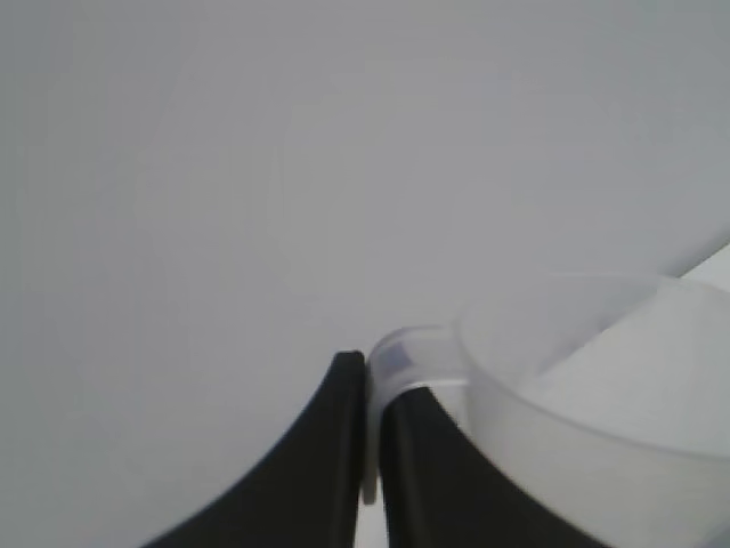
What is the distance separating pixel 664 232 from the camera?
0.48 meters

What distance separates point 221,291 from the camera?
40.4cm

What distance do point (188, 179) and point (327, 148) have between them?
93 mm

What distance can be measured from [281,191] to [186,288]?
0.09 m

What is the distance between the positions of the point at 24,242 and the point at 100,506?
19.3 centimetres

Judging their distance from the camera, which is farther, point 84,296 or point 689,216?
point 689,216

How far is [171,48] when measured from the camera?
0.36 metres

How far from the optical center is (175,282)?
1.296ft

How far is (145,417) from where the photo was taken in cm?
41.1

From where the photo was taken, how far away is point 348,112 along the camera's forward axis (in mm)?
396

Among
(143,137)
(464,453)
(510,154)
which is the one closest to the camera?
(464,453)

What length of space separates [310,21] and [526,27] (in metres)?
0.15

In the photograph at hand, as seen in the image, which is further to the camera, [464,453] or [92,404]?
[92,404]

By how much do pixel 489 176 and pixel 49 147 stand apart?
29.1 centimetres

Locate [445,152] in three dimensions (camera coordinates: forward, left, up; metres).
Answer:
(0.420, -0.052, 0.076)

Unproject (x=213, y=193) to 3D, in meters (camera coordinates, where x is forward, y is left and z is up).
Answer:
(0.389, 0.104, 0.043)

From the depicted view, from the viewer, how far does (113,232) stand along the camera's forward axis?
1.251ft

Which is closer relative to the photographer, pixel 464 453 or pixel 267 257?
pixel 464 453

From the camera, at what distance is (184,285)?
0.40 meters

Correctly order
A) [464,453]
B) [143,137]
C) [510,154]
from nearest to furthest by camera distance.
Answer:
[464,453] → [143,137] → [510,154]

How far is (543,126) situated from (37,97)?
1.095 ft

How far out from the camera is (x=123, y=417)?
40.8 cm

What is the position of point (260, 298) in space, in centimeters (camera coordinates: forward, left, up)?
(41.2, 7.8, -2.8)
